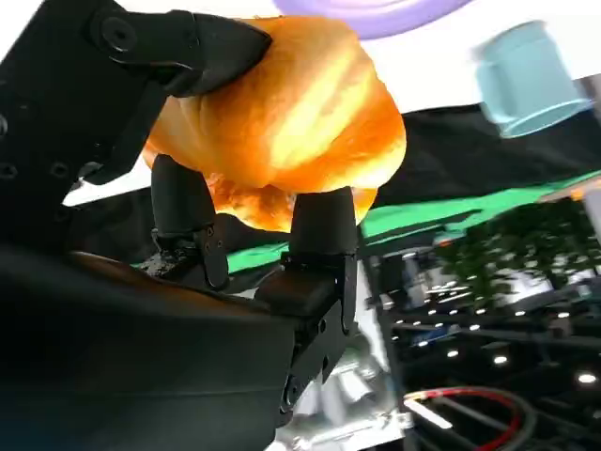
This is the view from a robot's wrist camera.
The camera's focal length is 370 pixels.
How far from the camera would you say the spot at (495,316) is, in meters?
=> 4.263
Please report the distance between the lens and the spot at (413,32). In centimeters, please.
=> 34.0
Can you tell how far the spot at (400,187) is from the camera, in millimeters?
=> 825
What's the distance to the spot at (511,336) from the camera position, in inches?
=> 161.7
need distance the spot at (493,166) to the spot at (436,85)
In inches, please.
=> 20.2
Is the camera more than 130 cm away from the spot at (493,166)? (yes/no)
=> no
